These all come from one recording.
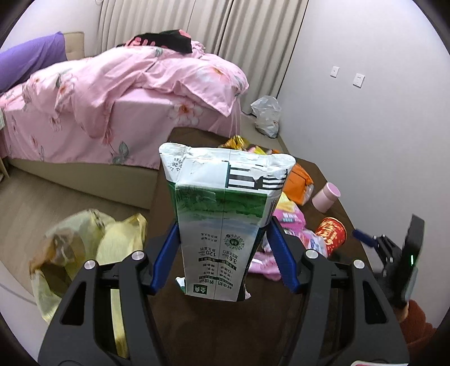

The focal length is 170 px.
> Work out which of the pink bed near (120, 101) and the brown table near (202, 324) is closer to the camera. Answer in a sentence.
Checking the pink bed near (120, 101) against the brown table near (202, 324), the one with less depth is the brown table.
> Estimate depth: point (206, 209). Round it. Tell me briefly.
Point (206, 209) is at a depth of 10 centimetres.
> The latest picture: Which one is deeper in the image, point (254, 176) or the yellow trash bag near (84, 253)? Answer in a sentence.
As for the yellow trash bag near (84, 253) and point (254, 176), the farther away is the yellow trash bag near (84, 253).
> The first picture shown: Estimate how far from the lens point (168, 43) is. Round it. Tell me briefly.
Point (168, 43) appears at a camera distance of 57 centimetres.
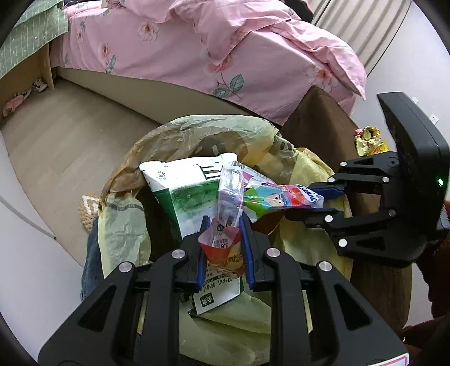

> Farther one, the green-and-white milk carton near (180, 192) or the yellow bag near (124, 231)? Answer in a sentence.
In terms of distance to the camera, between the green-and-white milk carton near (180, 192) and the yellow bag near (124, 231) the larger belongs to the green-and-white milk carton.
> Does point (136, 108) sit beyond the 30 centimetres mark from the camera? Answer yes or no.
Yes.
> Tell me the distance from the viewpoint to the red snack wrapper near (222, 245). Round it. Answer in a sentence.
The camera is separated from the red snack wrapper near (222, 245) by 9 centimetres.
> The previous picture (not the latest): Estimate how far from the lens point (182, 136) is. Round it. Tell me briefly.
The z-distance from the camera to point (182, 136) is 43 centimetres.
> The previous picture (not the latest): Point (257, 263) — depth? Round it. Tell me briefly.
The camera is separated from point (257, 263) by 23 centimetres.
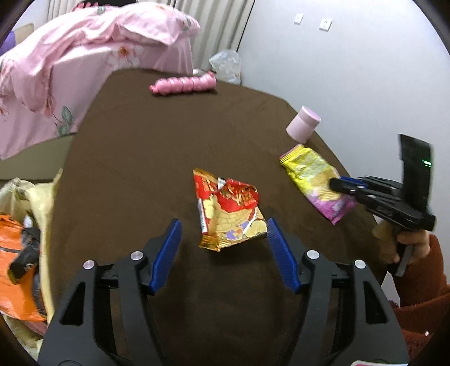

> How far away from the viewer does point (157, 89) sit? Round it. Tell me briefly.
The photo places point (157, 89) at a depth of 26 centimetres.
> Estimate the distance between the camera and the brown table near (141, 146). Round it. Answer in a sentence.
The brown table near (141, 146) lies at roughly 18 centimetres from the camera.
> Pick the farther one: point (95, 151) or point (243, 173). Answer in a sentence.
Of the pair point (95, 151) and point (243, 173), the one farther out is point (243, 173).
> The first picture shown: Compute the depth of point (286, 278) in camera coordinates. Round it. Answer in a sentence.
Relative to the camera, point (286, 278) sits at a depth of 7 centimetres.
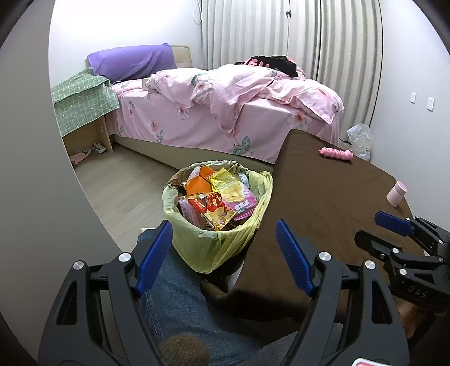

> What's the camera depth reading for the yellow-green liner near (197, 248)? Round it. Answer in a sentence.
Relative to the camera, the yellow-green liner near (197, 248) sits at a depth of 27 centimetres.
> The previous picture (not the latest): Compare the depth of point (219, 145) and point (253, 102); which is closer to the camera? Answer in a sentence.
Looking at point (219, 145) and point (253, 102), the camera sits closer to point (219, 145).
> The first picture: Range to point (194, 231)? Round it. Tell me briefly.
The range from the camera to point (194, 231) is 10 centimetres.
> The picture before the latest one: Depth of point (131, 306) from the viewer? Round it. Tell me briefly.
The scene depth at point (131, 306) is 4 centimetres.
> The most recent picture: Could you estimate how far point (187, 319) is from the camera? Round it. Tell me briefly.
From the lens, point (187, 319) is about 20 centimetres away.
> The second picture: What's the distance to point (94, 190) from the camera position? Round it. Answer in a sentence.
The estimated depth of point (94, 190) from the camera is 54 centimetres.
